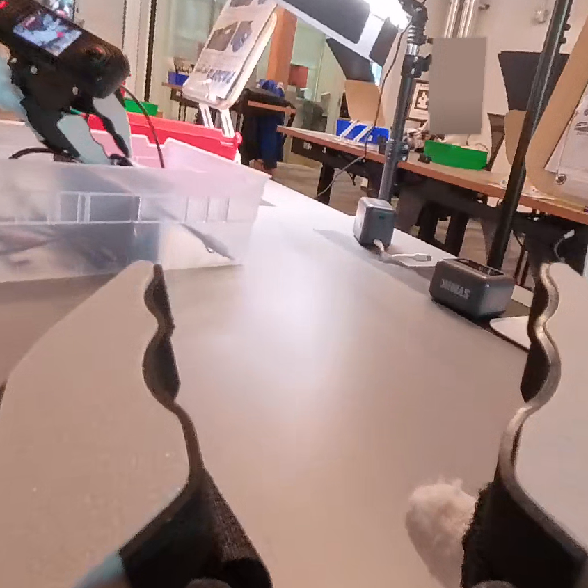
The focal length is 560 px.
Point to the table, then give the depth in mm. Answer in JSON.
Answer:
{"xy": [335, 387], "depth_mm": 397}

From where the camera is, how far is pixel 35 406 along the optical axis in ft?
0.288

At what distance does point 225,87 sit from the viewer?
1.245 metres

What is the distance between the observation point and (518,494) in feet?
0.226

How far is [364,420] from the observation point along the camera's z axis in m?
0.360

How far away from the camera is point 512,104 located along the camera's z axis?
2.065 m
